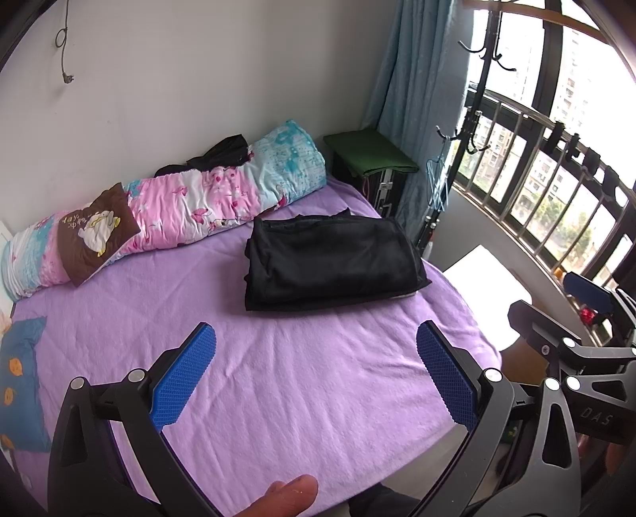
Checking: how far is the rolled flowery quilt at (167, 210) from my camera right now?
83.8 centimetres

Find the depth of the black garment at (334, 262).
71.8 centimetres

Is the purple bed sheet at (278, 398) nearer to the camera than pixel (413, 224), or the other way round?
The purple bed sheet at (278, 398)

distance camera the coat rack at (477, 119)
60.5 centimetres

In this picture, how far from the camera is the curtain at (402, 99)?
103.3 centimetres

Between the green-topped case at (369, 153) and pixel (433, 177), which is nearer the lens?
Pixel (433, 177)

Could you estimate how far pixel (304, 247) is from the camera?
77.2 centimetres

